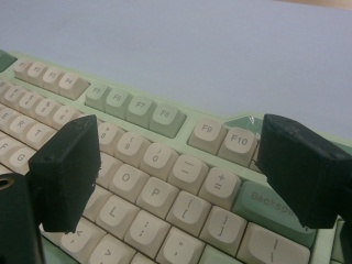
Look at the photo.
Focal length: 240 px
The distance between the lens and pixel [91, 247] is 11 cm.
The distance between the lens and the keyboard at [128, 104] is 16 cm.
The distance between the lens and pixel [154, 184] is 13 cm.
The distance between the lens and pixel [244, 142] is 13 cm.
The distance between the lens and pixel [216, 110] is 20 cm.
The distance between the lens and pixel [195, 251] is 11 cm.
